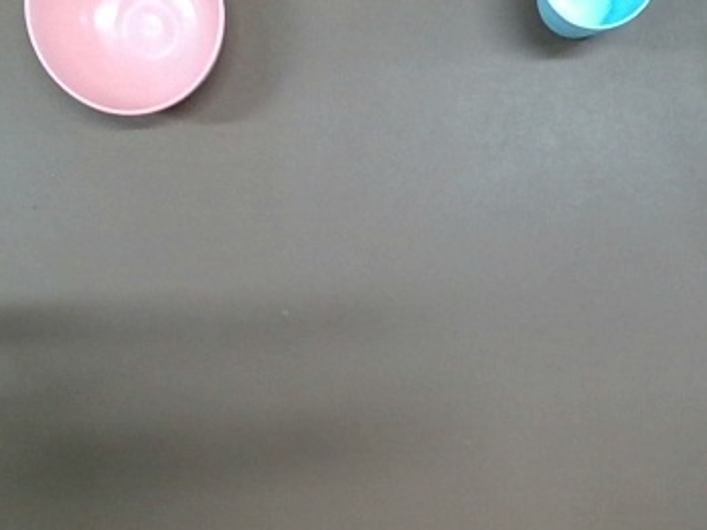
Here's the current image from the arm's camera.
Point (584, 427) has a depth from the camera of 23.6 inches.
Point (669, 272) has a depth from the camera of 23.0 inches.
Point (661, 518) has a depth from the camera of 23.6 inches.
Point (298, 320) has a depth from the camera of 24.2 inches.
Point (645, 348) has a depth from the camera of 23.2 inches.
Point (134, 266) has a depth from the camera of 24.5 inches.
